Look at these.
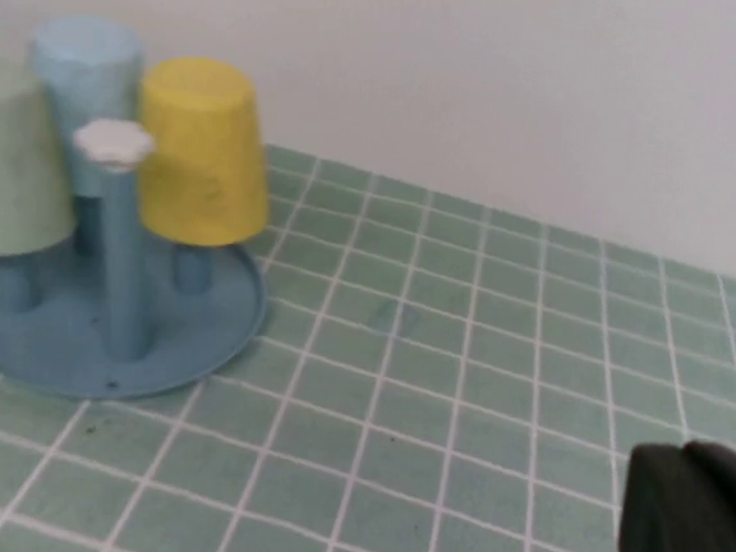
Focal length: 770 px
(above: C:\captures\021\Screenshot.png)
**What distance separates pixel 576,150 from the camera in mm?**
578

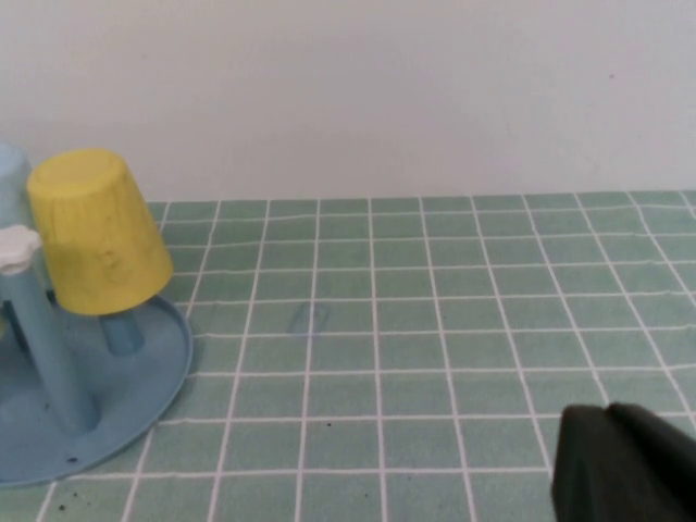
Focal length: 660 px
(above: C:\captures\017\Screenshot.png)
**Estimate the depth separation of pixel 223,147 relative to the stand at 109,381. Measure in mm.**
148

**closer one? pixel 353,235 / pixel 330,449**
pixel 330,449

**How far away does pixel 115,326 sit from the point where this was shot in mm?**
437

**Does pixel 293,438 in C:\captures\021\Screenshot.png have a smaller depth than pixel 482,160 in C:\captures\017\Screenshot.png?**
Yes

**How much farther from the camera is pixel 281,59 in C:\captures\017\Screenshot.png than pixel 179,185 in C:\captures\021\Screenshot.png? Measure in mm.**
134

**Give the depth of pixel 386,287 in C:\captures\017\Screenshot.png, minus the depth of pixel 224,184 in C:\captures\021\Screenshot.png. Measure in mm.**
104

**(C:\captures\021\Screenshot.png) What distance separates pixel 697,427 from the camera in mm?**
480

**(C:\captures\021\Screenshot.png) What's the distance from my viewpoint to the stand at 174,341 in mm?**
439

